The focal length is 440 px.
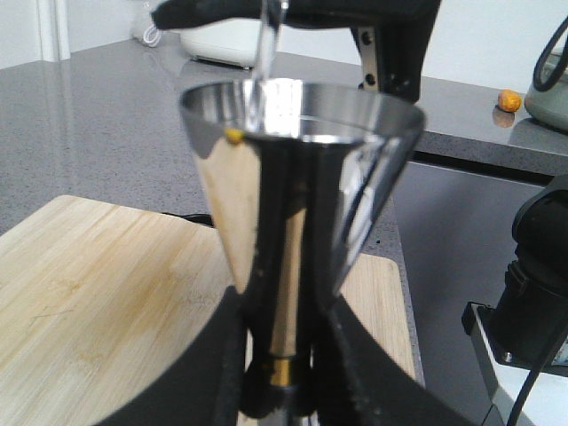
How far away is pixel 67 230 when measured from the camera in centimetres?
31.9

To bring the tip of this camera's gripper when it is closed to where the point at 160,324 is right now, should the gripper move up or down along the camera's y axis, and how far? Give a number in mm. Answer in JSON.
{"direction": "down", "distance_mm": 40}

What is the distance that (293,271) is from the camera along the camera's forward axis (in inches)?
3.23

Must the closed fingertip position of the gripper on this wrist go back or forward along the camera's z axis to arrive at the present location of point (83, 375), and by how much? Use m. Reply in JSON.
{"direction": "forward", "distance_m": 0.097}

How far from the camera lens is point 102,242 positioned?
311 millimetres

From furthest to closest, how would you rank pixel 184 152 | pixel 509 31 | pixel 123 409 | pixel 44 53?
pixel 509 31
pixel 44 53
pixel 184 152
pixel 123 409

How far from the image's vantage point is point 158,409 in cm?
6.1

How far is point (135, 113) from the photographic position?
633 millimetres

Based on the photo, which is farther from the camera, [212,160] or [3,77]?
[3,77]

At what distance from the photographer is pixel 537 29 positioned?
3.849 ft

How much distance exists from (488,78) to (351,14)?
1.286 meters

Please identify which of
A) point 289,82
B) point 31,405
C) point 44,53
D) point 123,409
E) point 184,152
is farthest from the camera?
point 44,53

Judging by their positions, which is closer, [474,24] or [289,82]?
[289,82]

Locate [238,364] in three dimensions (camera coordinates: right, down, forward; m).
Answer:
(-0.008, 0.031, 0.080)

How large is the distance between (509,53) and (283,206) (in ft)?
4.435

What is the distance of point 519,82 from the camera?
1.237 metres

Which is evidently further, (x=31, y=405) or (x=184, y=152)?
(x=184, y=152)

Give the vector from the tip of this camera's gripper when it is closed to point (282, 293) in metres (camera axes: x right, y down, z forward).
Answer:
(0.000, -0.014, -0.031)

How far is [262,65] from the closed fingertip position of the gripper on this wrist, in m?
0.080

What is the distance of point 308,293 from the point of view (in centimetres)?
8.6

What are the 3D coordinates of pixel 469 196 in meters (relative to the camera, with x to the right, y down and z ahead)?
(0.337, 0.003, 0.800)

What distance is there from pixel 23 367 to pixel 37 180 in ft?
0.819

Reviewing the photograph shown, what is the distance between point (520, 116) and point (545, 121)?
84 millimetres

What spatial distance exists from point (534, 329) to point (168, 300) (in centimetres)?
33.4

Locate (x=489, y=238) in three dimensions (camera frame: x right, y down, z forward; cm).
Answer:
(38.4, 8.1, 82.6)

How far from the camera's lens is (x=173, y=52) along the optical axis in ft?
3.463

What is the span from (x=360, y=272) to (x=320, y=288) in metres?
0.244
